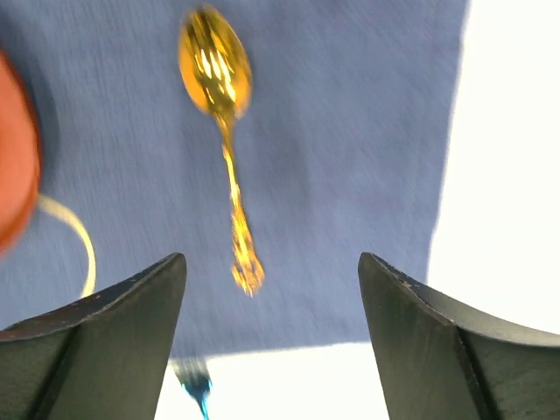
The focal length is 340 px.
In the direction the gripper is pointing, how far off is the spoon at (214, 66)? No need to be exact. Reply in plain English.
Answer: For the fingertips to be even with the spoon at (214, 66), the arm must advance 8 cm.
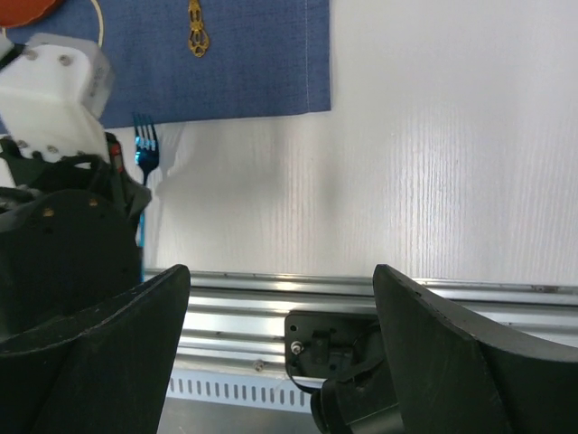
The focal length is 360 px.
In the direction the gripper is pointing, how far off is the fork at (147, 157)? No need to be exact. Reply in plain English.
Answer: For the fingertips to be even with the fork at (147, 157), the arm must advance 20 cm.
